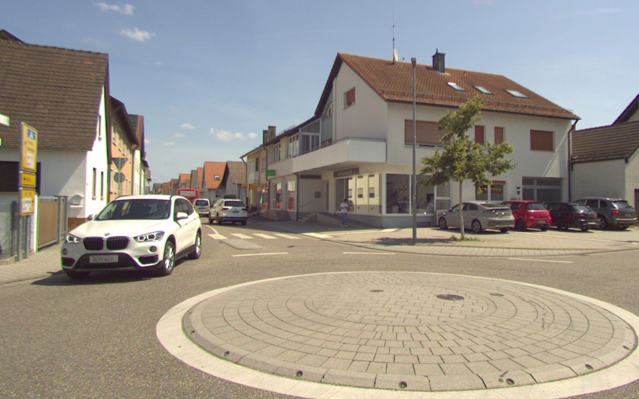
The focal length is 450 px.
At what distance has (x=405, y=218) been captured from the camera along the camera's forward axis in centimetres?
2482

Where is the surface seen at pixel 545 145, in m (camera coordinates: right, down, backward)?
(14.19, -3.27, -27.32)

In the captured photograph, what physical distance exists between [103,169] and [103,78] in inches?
193

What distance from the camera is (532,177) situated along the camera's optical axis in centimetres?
2688

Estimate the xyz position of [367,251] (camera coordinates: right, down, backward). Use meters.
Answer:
(1.50, 1.56, -13.99)

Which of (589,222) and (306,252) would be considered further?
(589,222)

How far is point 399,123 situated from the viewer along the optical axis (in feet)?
78.8

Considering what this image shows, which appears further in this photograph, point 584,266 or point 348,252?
point 348,252

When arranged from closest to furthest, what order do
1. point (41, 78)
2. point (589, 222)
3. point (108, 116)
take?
point (41, 78) → point (589, 222) → point (108, 116)

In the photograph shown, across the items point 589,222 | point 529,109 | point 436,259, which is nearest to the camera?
point 436,259

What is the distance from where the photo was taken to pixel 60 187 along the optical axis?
18.0m

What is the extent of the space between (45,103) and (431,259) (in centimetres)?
1674

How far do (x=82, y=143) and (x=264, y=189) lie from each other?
97.3ft

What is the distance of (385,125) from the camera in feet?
78.8

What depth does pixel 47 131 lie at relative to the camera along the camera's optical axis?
18.4m

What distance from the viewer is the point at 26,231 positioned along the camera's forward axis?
1224 centimetres

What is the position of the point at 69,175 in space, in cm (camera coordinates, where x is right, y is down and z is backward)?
(-950, -91, -1808)

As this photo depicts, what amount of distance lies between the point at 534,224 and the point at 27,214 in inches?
784

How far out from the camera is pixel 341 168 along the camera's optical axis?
28.2 m

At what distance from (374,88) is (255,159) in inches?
992

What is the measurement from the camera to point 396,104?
78.7 ft

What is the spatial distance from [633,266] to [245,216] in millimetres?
22342

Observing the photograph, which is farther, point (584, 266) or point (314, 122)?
point (314, 122)
